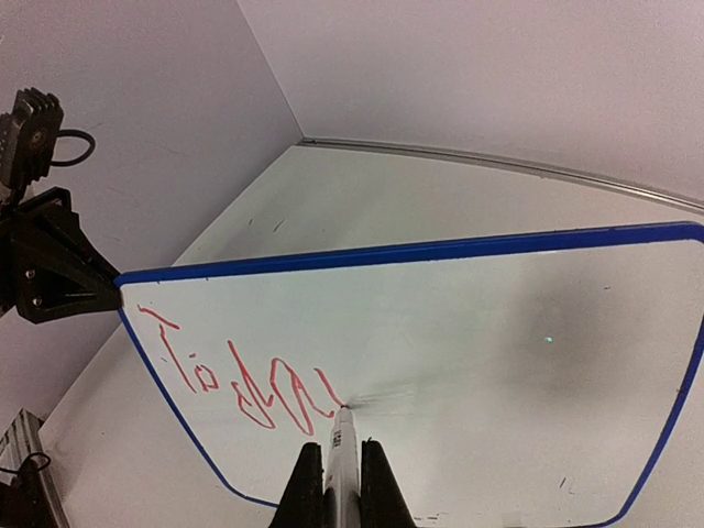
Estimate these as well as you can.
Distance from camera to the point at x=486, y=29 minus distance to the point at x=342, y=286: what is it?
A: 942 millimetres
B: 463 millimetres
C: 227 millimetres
C
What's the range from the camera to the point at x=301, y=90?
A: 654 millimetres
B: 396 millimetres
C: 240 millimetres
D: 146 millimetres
A
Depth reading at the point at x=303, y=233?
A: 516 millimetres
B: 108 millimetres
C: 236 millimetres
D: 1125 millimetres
A
